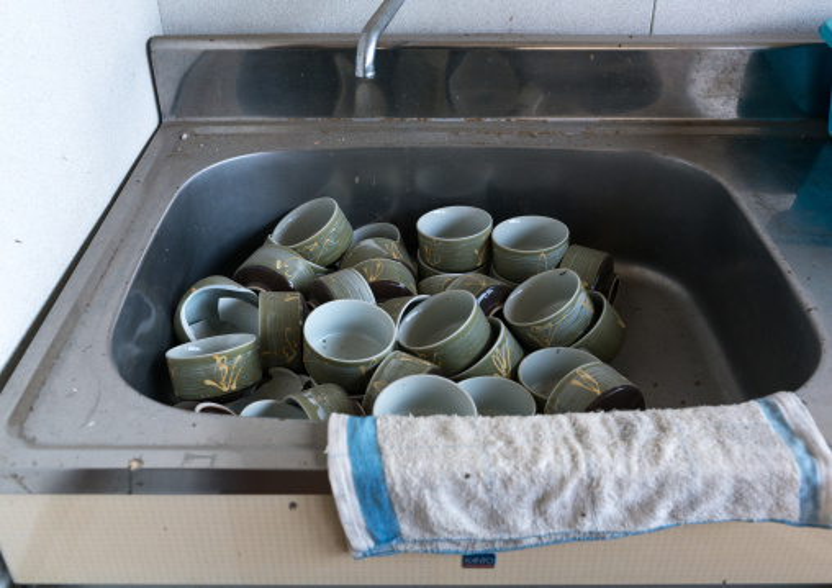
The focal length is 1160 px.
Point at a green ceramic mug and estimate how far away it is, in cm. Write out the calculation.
Pixel: (425, 398)
Endpoints: (377, 398), (472, 400)
Span in the image = √((472 - 377)² + (400 - 398)²) = 95 px
Physical span ≈ 7.8 cm
Distance = focal length · physical span / span in the image = 1160 · 7.8 / 95 = 95.2 cm
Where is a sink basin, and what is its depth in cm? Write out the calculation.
Pixel: (603, 202)
Endpoints: (161, 221), (790, 285)
Span in the image = √((790 - 161)² + (285 - 221)²) = 632 px
Physical span ≈ 63.0 cm
Distance = focal length · physical span / span in the image = 1160 · 63.0 / 632 = 115.6 cm
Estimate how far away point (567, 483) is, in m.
0.807
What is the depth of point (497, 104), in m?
1.190
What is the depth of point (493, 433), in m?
0.826
